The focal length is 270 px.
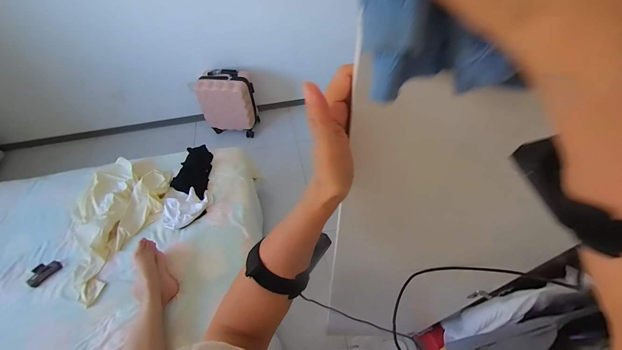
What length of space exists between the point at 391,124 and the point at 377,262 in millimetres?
314

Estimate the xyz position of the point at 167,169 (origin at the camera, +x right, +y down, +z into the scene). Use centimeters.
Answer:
(-72.2, -2.7, 134.9)

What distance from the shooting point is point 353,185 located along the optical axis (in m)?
0.62

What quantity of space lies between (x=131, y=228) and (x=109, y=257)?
12.7 centimetres

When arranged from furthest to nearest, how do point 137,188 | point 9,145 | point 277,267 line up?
1. point 9,145
2. point 137,188
3. point 277,267

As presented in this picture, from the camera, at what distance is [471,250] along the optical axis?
1.761ft

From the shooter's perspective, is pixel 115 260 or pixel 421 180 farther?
pixel 115 260

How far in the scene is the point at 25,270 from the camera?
1.00 m

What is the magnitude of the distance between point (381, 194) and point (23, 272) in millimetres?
1319

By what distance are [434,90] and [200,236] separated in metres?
0.99

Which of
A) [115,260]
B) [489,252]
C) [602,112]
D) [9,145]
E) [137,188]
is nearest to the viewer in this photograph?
[602,112]

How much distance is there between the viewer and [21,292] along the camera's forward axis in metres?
0.96

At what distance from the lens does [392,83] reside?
0.537 feet

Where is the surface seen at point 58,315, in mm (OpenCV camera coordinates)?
(-855, 477, 909)

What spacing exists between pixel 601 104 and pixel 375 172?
488 millimetres

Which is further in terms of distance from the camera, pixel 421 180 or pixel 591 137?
pixel 421 180

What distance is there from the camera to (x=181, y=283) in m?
0.98

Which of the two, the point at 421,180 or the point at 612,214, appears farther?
the point at 421,180

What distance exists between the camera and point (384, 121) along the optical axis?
577 mm

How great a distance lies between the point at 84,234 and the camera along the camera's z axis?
1043 millimetres

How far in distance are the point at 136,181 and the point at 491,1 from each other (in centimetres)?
136.3

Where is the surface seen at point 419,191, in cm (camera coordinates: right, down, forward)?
(23.9, 3.6, 59.3)

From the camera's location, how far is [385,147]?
1.949 ft
